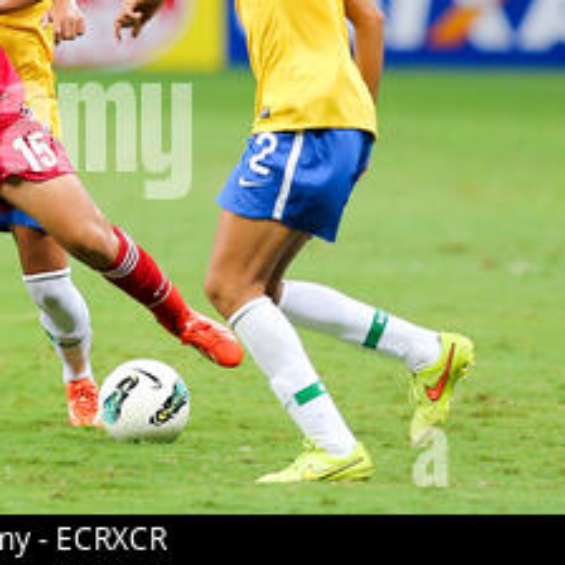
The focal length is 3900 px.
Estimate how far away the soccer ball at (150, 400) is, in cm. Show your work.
Edge pixels: (98, 400), (190, 400)
Real size ~ 28.5 cm
Size in pixels = 190 - 98 = 92 px
Distance from the camera = focal length * real size / size in pixels = 3900 * 28.5 / 92 = 1208.2 cm
